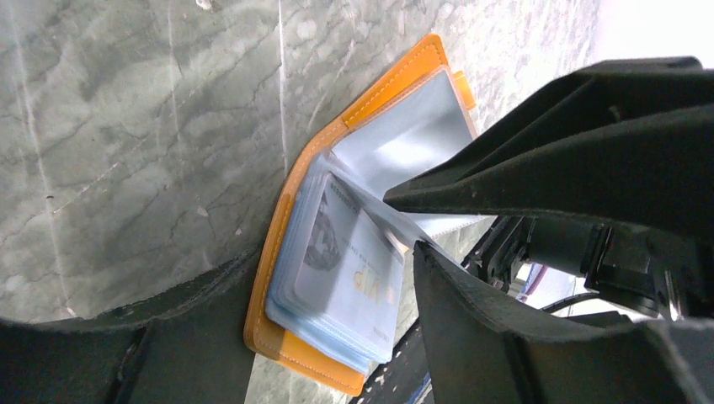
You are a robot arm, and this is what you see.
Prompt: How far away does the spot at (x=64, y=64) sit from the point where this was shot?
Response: 92 mm from the camera.

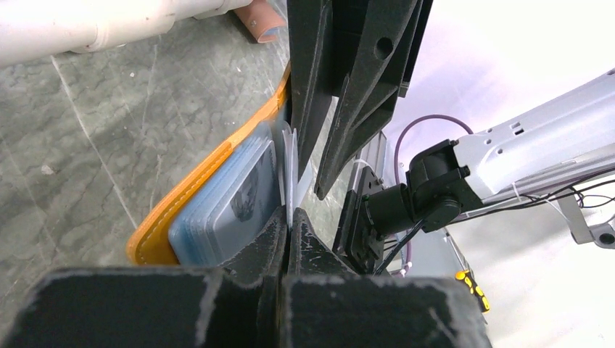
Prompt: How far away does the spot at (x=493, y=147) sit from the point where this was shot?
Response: 337 mm from the camera.

